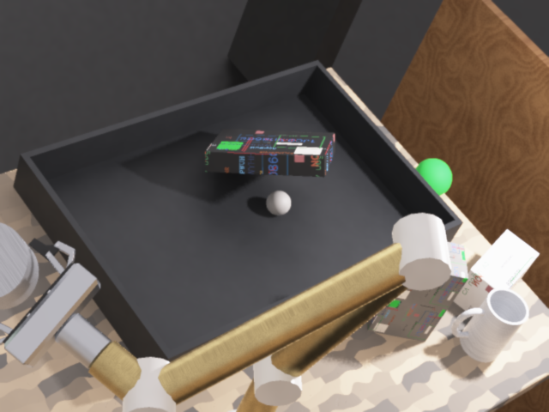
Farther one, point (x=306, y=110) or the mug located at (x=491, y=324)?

point (x=306, y=110)

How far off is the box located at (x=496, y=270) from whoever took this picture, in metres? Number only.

1.97

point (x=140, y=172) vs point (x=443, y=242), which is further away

point (x=140, y=172)

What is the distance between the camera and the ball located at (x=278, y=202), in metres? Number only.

1.98

